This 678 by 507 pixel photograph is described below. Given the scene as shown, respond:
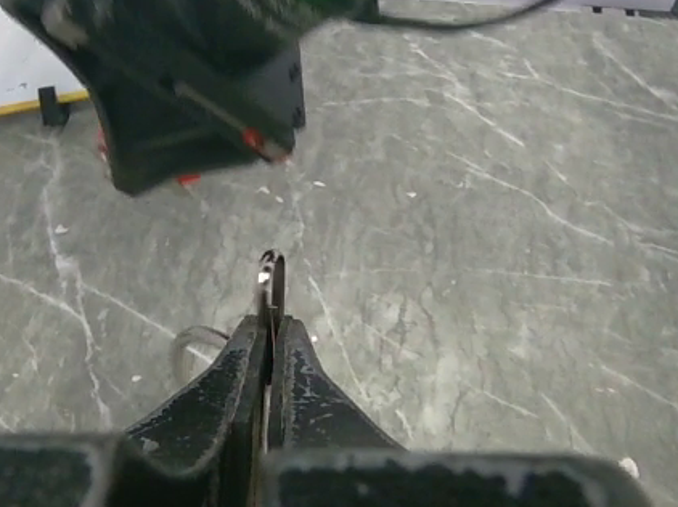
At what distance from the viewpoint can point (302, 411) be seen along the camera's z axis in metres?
0.088

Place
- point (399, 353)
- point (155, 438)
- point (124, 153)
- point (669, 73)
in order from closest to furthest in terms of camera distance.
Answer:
point (155, 438)
point (124, 153)
point (399, 353)
point (669, 73)

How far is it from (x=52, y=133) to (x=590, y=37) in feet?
1.533

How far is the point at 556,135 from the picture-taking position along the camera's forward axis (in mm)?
484

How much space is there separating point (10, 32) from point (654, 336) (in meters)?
0.516

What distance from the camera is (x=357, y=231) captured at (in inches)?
16.93

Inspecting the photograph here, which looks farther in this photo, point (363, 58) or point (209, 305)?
point (363, 58)

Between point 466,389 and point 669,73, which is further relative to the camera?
point 669,73

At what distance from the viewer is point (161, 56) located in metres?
0.171

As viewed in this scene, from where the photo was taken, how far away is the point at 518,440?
33.9 centimetres

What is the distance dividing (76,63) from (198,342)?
0.223 meters

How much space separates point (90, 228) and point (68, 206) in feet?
0.104

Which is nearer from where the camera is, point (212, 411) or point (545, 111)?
point (212, 411)

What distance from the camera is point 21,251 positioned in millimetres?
426

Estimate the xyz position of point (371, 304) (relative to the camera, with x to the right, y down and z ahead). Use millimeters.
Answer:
(20, 32, 394)

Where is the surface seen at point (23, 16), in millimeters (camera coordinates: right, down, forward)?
(-85, -64, 164)

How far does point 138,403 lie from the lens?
35.4cm

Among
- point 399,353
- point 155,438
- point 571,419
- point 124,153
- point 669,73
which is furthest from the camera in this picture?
point 669,73

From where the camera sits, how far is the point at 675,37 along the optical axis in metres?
0.558

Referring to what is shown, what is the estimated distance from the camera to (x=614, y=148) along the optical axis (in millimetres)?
475

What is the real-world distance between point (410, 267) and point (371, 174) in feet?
0.290

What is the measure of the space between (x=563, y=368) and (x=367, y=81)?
0.289 metres

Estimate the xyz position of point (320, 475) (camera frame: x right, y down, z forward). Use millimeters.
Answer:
(-1, 12, 35)
